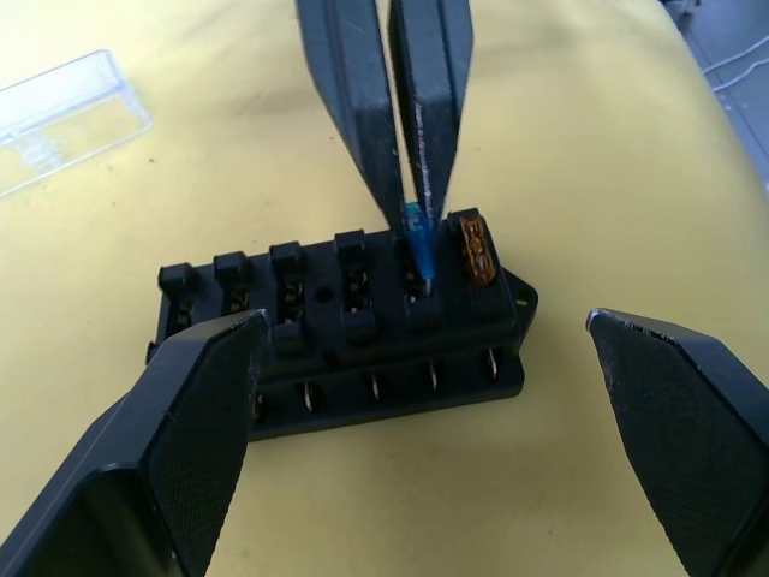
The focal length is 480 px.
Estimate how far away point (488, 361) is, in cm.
11.9
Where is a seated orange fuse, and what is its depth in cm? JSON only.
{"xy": [475, 249], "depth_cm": 11.2}
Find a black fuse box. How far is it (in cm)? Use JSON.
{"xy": [343, 317], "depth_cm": 11.0}
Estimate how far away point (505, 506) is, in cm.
11.4
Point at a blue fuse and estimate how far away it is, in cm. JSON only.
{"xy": [421, 253], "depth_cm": 11.2}
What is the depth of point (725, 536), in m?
0.062
